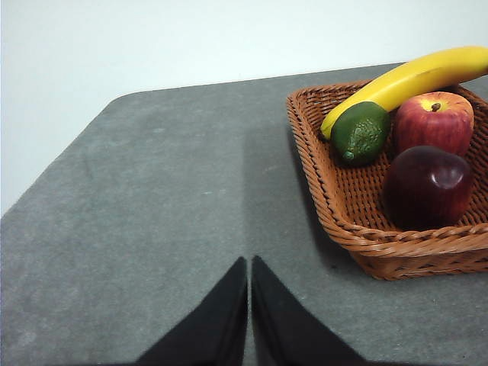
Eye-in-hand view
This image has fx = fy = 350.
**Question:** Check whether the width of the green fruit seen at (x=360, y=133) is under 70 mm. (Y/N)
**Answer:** Y.

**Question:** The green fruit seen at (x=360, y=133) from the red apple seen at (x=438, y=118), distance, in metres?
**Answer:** About 0.066 m.

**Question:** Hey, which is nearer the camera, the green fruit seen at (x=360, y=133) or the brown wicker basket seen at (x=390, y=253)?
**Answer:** The brown wicker basket.

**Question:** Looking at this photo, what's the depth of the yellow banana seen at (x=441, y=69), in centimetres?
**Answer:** About 36.6 cm.

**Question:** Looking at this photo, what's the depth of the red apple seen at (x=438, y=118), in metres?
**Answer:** About 0.305 m.

